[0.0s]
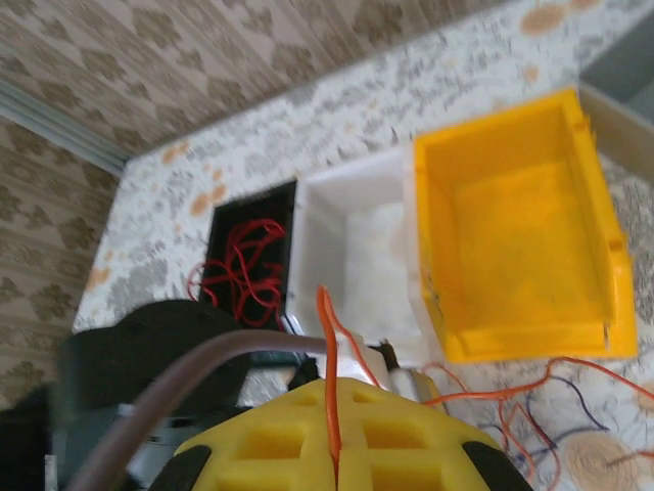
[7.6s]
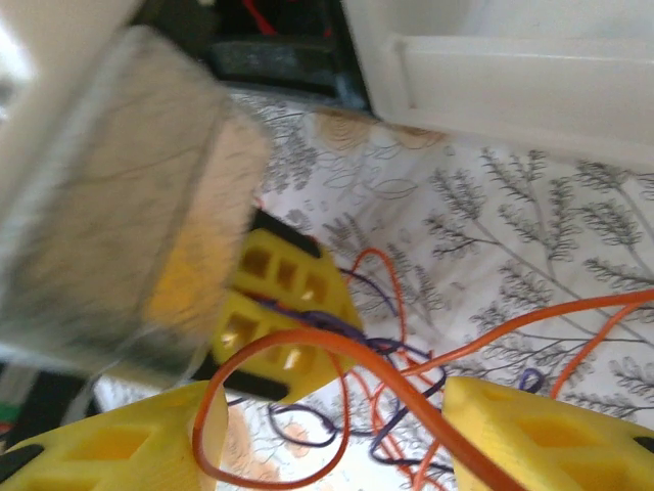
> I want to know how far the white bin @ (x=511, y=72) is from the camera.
About 3.8 in
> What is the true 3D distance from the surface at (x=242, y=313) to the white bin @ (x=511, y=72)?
About 3.7 in
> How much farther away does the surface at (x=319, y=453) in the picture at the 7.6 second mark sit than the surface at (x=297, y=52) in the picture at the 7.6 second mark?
About 1.5 in
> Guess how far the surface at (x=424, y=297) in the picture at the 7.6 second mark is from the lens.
About 6.1 in
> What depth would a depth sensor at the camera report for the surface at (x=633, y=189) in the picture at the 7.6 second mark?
About 4.4 in
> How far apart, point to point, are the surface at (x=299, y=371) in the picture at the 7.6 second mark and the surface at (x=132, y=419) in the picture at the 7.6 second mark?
About 2.3 in
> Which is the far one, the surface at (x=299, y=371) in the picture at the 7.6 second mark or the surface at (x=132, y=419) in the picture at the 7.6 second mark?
The surface at (x=299, y=371) in the picture at the 7.6 second mark
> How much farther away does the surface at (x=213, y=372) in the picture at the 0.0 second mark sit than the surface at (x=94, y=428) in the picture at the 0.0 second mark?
About 1.0 in
